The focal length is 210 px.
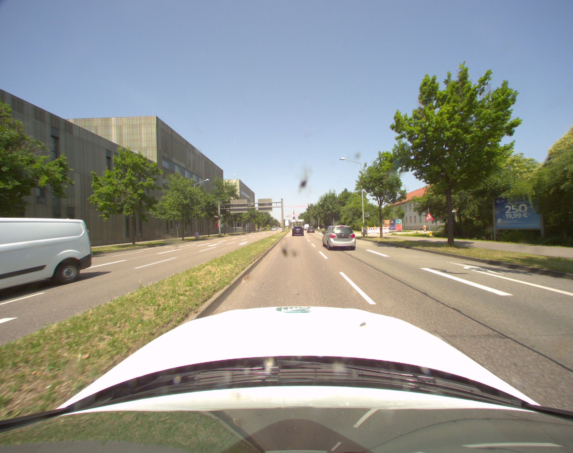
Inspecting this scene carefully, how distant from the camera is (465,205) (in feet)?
68.8

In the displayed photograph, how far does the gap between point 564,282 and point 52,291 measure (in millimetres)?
13378

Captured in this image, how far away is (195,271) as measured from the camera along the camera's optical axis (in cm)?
621

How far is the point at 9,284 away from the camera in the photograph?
5.18 m

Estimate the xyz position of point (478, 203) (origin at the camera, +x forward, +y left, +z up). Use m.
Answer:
(19.15, -16.78, 1.89)

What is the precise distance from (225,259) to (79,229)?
4724 mm

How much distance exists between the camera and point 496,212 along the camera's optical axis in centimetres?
1831

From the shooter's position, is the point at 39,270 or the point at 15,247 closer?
the point at 15,247

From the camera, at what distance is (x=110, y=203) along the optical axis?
20776mm

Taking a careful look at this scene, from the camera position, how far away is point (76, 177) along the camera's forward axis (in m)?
23.7

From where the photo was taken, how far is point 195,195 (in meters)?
31.8

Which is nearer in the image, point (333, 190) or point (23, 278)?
point (23, 278)

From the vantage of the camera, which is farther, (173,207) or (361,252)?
(173,207)

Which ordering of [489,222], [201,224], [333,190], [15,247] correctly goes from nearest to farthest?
[15,247] → [489,222] → [333,190] → [201,224]

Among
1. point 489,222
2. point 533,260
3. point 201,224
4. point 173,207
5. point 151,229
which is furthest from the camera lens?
point 201,224

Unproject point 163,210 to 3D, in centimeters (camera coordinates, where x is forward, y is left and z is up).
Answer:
(3114, 1844, 219)

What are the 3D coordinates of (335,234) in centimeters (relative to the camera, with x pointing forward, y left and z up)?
(1284, -270, -56)

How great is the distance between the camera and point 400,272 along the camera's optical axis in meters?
6.86

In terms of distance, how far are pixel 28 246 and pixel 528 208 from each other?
2624 centimetres

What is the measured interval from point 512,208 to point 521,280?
637 inches

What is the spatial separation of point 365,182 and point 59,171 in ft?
77.4

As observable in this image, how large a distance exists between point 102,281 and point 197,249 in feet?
31.8

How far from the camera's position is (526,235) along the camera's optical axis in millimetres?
15506
